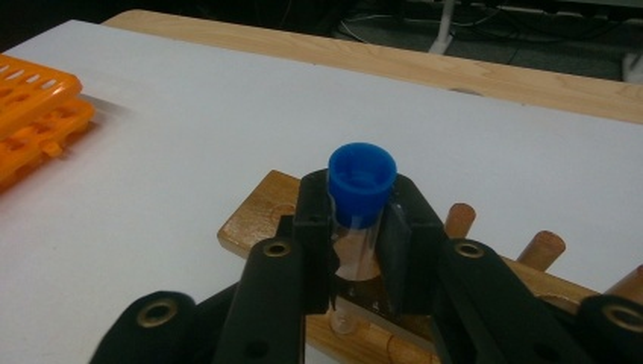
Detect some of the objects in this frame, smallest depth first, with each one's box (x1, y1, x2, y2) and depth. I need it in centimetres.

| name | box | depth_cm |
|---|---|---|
| wooden test tube rack | [217, 171, 598, 364] | 11.6 |
| orange plastic rack | [0, 55, 94, 191] | 25.3 |

